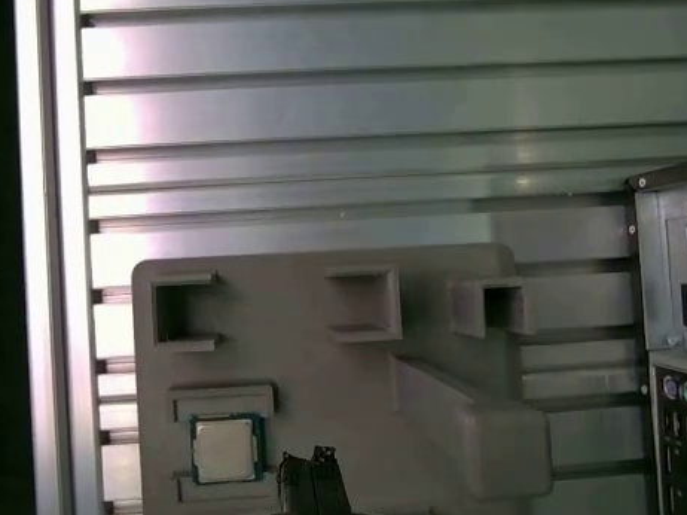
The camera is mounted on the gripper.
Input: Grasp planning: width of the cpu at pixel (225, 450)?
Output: 4.0 centimetres.
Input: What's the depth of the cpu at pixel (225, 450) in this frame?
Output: 31.4 centimetres.
